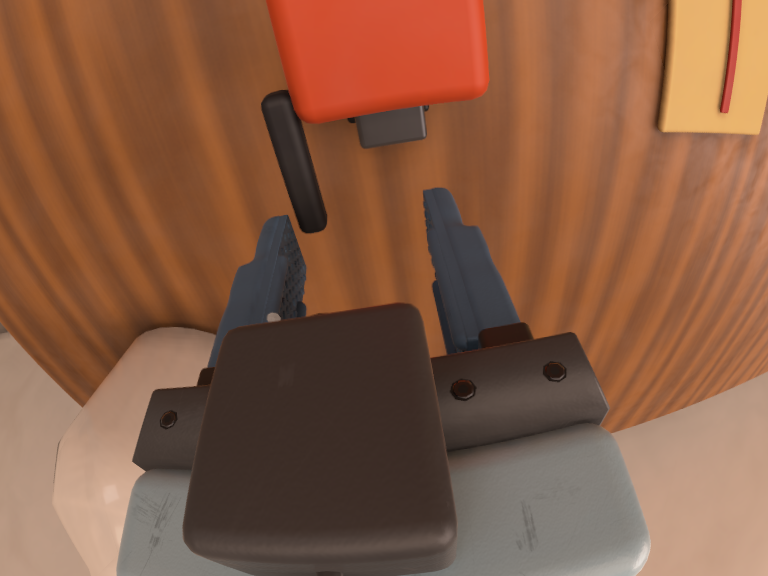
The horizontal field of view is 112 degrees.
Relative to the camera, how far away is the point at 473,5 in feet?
0.325

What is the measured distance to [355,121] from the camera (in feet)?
0.602

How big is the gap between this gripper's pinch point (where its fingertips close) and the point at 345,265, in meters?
0.137

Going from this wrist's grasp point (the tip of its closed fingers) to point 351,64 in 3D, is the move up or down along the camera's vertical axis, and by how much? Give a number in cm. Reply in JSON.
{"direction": "up", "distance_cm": 4.8}

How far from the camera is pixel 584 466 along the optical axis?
5.2 cm

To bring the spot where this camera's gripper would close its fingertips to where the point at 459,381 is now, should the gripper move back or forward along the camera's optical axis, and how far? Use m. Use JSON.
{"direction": "back", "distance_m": 0.087}

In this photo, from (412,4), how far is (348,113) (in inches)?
1.68

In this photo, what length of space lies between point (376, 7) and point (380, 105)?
0.034m

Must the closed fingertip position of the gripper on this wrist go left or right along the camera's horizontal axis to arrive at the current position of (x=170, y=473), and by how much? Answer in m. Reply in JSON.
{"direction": "left", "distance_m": 0.032}

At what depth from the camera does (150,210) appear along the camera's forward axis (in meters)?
0.244

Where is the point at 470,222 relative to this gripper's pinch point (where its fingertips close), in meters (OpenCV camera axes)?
(0.071, -0.024, 0.117)

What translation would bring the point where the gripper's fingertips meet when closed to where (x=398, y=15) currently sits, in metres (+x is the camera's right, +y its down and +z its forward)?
(0.014, -0.060, -0.056)

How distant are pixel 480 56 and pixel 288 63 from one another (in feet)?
0.205

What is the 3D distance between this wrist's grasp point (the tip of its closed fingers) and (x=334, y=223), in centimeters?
11.5

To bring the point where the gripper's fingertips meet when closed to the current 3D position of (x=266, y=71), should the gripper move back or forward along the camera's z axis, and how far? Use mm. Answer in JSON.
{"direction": "forward", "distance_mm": 37}

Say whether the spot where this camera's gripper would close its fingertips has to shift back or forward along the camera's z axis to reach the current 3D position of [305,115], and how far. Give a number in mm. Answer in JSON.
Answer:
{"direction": "back", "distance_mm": 34}

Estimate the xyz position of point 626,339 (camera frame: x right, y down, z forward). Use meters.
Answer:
(0.277, 0.059, 0.388)

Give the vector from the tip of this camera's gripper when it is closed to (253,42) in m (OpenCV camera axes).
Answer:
(-0.063, -0.113, 0.024)

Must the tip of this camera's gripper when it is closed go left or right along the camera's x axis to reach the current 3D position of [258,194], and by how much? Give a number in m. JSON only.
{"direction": "left", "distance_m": 0.074}

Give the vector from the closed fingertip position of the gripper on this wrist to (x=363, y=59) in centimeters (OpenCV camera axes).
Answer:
(0.3, -4.9, -4.7)
